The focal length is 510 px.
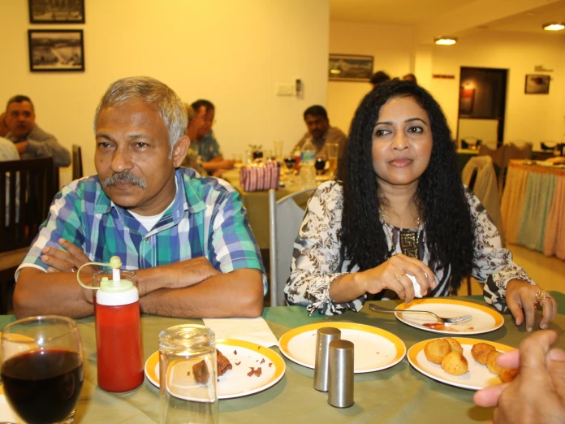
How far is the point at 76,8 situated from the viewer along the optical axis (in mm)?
5994

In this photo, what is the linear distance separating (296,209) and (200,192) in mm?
416

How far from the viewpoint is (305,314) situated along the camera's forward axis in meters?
1.42

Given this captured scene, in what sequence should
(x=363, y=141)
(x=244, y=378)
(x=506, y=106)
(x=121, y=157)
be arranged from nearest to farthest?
(x=244, y=378) < (x=121, y=157) < (x=363, y=141) < (x=506, y=106)

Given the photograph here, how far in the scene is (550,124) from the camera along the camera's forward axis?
12.3m

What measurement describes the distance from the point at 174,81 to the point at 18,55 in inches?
72.8

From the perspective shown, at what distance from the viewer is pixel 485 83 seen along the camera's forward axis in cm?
1173

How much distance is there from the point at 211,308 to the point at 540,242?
533 cm

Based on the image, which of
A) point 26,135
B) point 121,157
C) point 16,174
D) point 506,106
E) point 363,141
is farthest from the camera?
point 506,106

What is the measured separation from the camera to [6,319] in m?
1.31

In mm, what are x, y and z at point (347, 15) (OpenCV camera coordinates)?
(1283, -3863, 9934)

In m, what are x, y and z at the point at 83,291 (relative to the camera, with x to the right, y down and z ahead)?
(-0.53, 0.21, 1.35)

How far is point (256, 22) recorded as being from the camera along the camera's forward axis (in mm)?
6443

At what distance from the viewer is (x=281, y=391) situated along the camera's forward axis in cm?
96

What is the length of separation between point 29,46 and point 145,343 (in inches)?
237

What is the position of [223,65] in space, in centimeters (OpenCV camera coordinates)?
(-75, -187, 644)

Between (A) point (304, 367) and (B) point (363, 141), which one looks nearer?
(A) point (304, 367)

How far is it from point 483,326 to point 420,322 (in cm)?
16

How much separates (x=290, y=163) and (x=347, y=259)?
2.96 metres

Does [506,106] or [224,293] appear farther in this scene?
[506,106]

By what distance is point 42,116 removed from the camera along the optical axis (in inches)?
243

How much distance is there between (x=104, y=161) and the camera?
162cm

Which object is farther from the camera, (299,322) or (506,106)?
(506,106)
